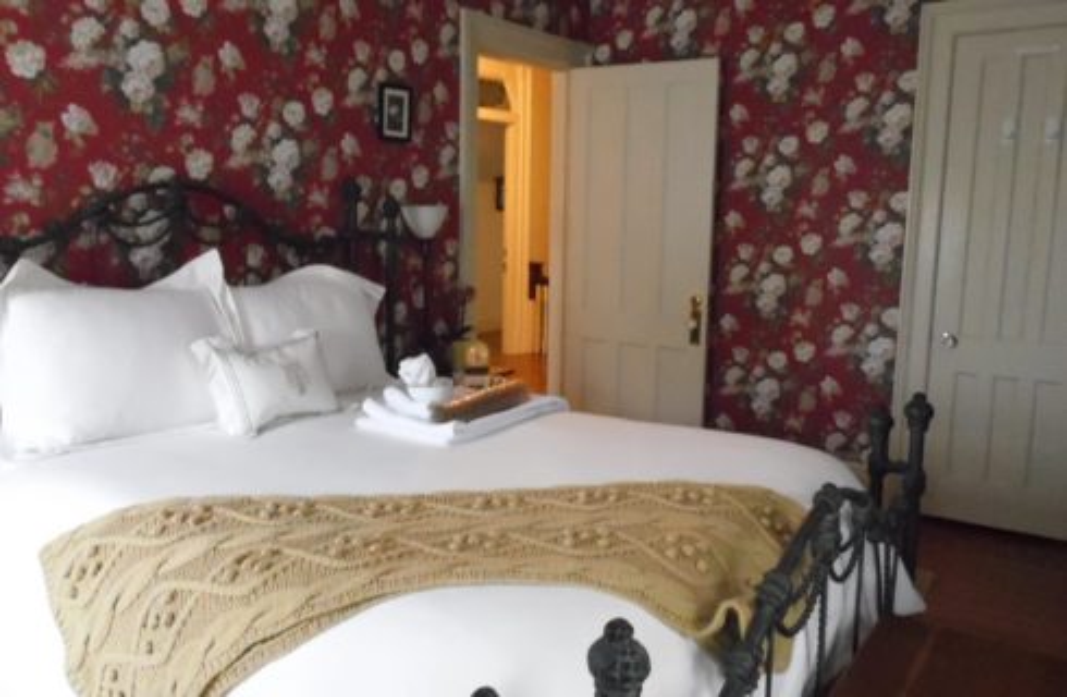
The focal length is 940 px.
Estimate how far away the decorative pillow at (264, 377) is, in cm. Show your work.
Endpoints: (209, 393), (323, 359)
Physical size ≈ 31.7 cm
Apparent size = √((323 − 209)² + (393 − 359)²) = 119 px
Distance = focal length × physical size ÷ apparent size = 940 × 31.7 ÷ 119 = 250.4 cm
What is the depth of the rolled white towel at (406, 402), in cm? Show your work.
Endpoints: (382, 391), (431, 418)
Physical size ≈ 15.2 cm
Apparent size = √((431 − 382)² + (418 − 391)²) = 56 px
Distance = focal length × physical size ÷ apparent size = 940 × 15.2 ÷ 56 = 255.1 cm
